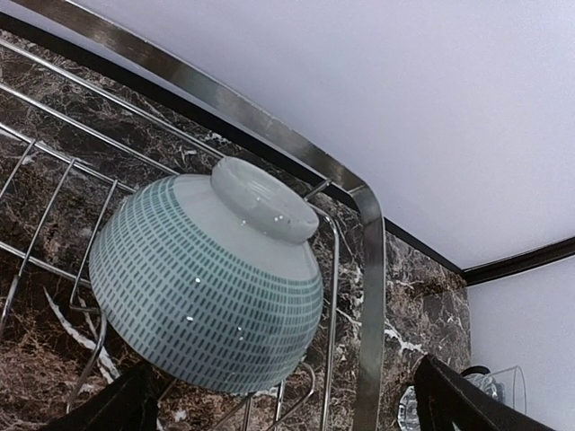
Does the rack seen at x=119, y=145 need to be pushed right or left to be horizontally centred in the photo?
Right
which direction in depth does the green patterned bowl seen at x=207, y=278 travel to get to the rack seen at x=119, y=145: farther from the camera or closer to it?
Farther
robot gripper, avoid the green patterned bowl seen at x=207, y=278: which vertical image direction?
Down
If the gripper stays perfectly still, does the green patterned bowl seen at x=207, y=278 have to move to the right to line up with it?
Yes
